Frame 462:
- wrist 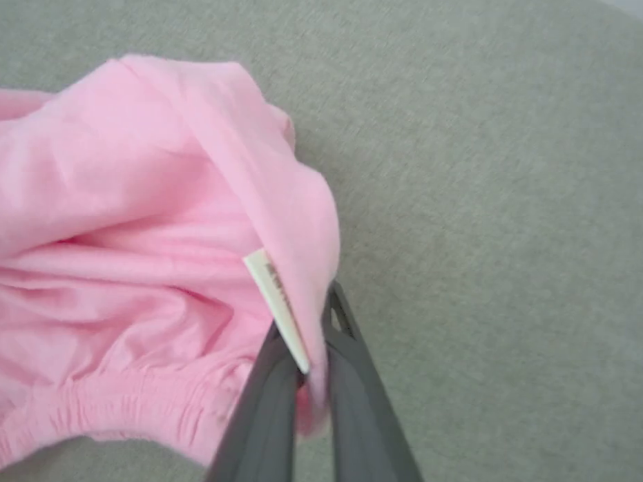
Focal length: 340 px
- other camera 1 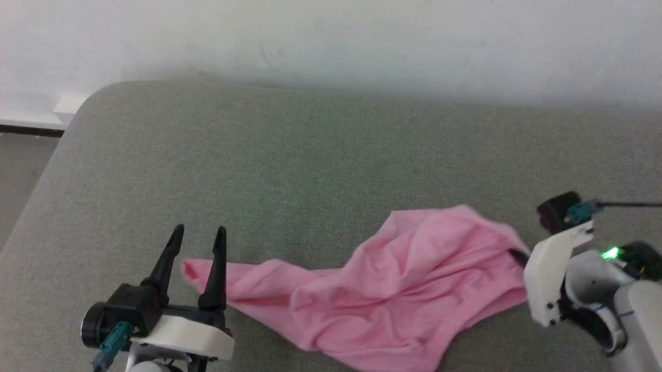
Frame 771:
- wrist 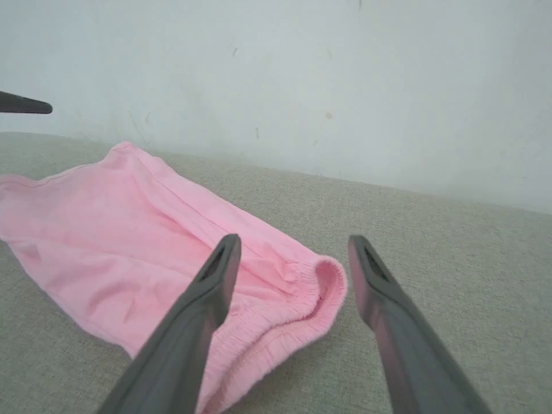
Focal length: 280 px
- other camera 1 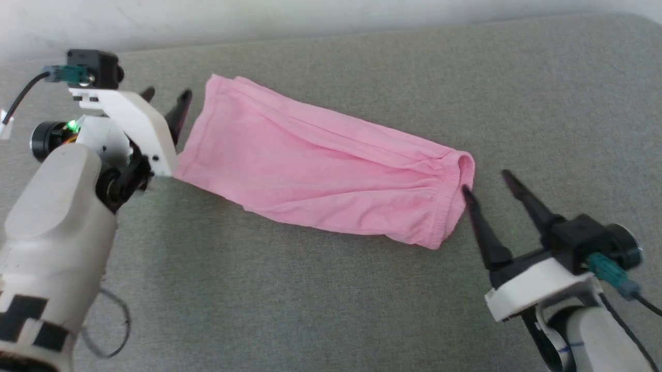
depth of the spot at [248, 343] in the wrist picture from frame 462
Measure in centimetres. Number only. 12.8
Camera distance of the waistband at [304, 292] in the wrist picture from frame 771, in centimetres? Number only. 19.8
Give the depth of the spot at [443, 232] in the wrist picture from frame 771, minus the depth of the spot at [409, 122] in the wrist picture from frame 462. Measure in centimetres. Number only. 10.8
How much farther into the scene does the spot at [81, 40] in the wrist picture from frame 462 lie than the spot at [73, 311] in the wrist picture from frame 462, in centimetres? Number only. 5.3
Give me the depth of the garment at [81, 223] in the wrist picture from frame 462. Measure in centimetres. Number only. 11.1
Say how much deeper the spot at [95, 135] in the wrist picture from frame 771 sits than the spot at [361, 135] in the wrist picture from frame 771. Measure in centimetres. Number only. 19.6
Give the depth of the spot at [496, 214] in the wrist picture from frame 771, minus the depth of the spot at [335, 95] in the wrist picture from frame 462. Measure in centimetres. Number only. 14.0
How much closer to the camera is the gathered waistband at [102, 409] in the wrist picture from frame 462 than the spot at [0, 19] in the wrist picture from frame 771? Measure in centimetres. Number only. 40.6
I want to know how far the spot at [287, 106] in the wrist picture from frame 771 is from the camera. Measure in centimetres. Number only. 46.1
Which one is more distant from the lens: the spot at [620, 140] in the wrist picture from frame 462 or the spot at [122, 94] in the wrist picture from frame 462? spot at [620, 140] in the wrist picture from frame 462
